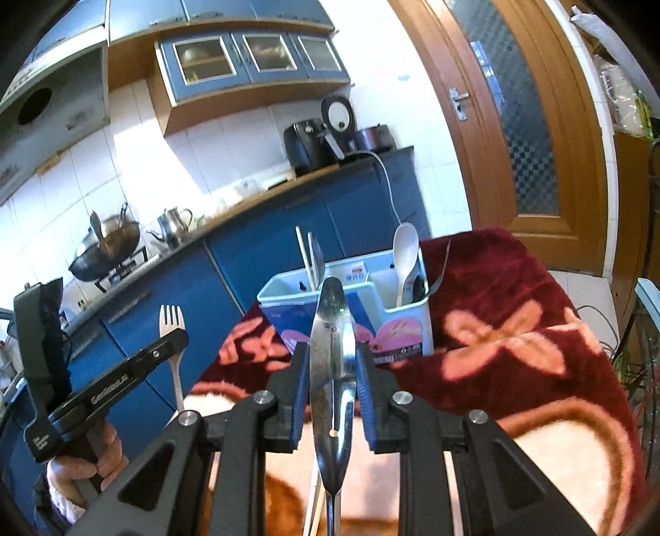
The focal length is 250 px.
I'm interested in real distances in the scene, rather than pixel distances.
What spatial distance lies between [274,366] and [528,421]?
31.9 centimetres

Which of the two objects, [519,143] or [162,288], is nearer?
[162,288]

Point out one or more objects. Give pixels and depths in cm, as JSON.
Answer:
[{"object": "shiny steel spoon", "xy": [332, 351], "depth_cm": 12.3}]

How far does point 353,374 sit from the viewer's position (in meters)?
0.117

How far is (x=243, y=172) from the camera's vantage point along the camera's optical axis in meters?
1.174

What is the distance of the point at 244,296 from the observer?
750 mm

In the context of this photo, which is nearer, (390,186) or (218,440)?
(218,440)

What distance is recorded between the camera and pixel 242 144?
113.8 cm

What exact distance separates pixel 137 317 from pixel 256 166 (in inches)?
39.69

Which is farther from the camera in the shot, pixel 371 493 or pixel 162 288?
pixel 162 288

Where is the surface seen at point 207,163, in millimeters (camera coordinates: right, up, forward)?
(-610, 607, 1037)

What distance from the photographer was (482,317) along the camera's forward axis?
0.283m

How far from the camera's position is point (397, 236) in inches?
10.36

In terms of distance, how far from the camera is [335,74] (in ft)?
3.633

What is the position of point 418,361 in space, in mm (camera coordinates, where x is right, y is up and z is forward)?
(97, -84, 261)

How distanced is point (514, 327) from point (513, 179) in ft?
3.795

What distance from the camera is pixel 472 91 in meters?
0.809

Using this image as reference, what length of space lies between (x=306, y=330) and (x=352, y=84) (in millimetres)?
1628
